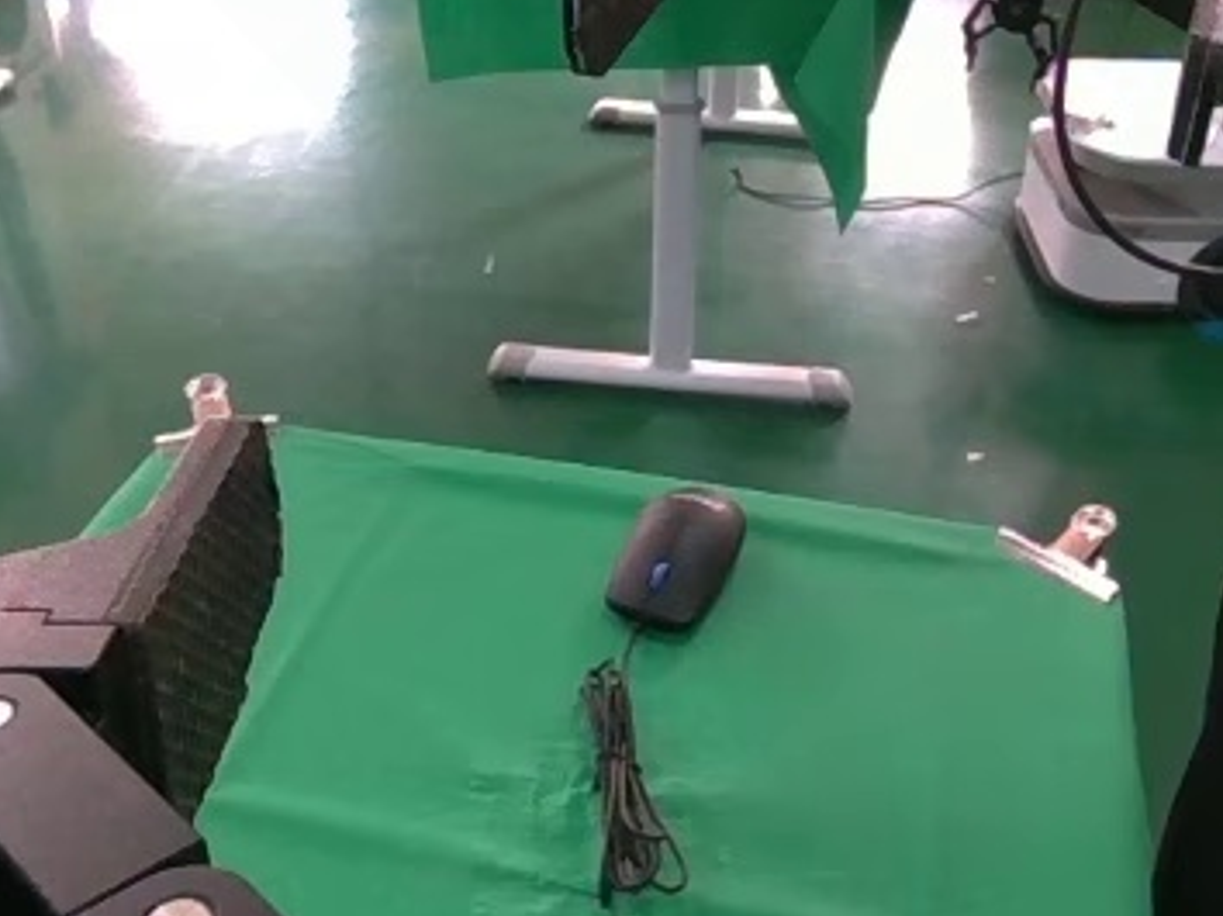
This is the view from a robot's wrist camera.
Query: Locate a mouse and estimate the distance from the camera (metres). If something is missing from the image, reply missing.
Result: 678,554, 0.86 m
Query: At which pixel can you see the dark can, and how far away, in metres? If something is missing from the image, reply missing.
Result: missing
